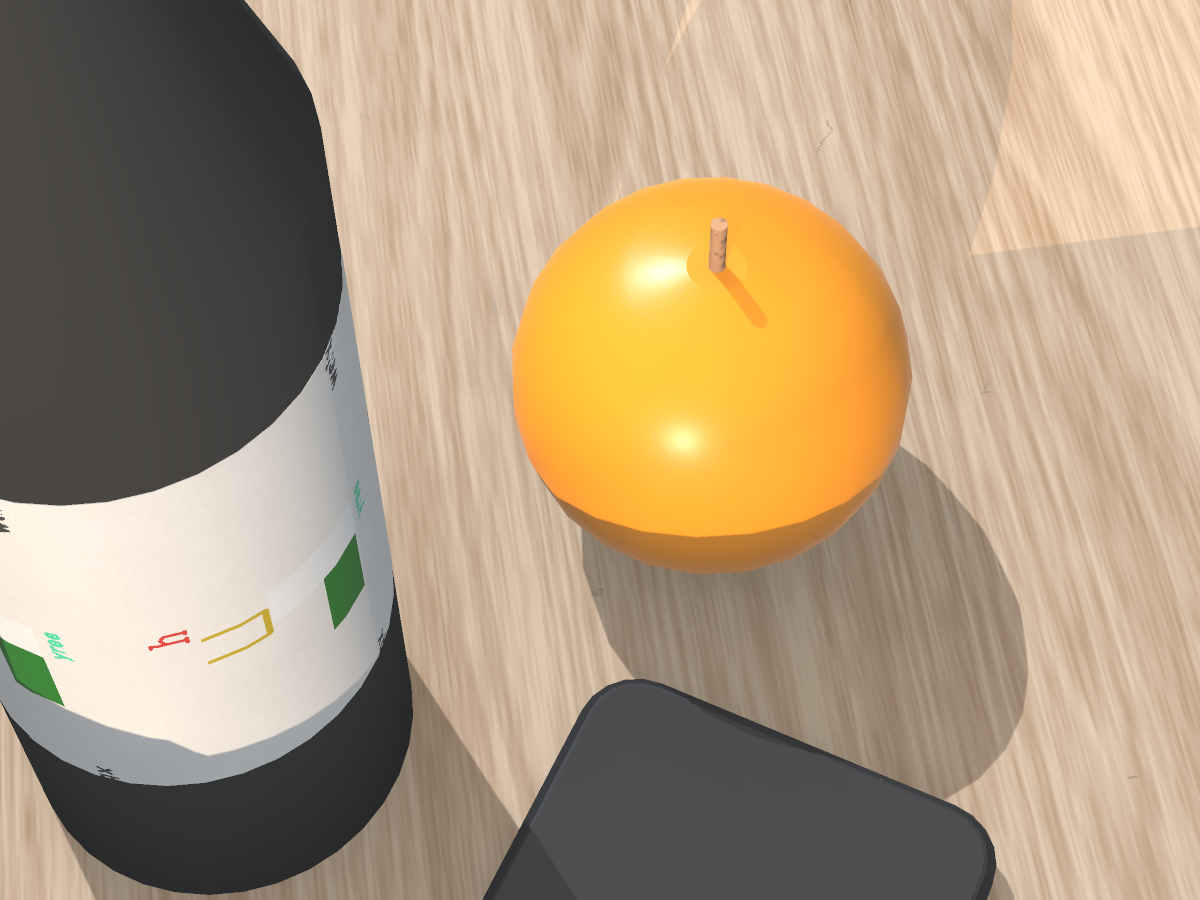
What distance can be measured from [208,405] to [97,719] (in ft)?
0.233

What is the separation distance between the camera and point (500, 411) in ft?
1.355

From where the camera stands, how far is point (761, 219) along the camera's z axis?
363 mm

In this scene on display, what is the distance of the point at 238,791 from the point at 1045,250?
0.181m

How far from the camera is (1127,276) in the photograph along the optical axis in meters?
0.428

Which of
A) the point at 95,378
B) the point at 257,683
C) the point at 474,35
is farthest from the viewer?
the point at 474,35

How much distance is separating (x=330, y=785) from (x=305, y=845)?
1.5cm

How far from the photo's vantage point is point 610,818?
363mm

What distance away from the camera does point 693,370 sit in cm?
35.1

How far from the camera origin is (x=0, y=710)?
0.383 meters

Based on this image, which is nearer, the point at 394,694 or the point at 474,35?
the point at 394,694

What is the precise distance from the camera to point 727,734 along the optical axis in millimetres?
371

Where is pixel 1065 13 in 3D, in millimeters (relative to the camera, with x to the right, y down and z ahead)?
(90, -84, 461)

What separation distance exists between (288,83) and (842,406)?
12.2 centimetres

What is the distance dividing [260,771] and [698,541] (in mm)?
75

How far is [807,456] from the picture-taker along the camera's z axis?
0.356 metres

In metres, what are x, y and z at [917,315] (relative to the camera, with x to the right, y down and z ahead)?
(0.056, -0.024, 0.423)

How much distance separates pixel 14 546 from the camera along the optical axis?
27.9 centimetres

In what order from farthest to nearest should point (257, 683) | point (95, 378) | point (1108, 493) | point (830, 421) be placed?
point (1108, 493) → point (830, 421) → point (257, 683) → point (95, 378)

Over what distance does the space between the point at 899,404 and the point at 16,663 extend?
13.9cm

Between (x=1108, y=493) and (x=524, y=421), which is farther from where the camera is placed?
(x=1108, y=493)

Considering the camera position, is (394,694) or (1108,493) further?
(1108,493)

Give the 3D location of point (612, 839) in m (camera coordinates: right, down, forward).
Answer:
(0.002, 0.059, 0.362)
